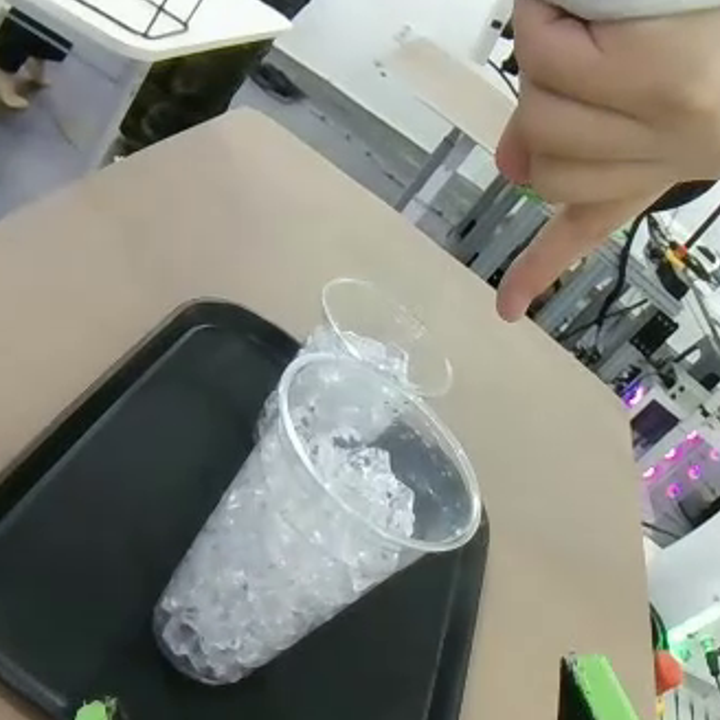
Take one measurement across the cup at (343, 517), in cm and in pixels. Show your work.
True size ≈ 13.5 cm
Edge pixels: (263, 664), (411, 394)
Size in pixels = √((411 − 263)² + (664 − 394)²) = 308 px
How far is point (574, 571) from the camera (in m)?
0.61
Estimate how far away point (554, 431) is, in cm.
76.0
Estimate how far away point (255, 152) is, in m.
0.79
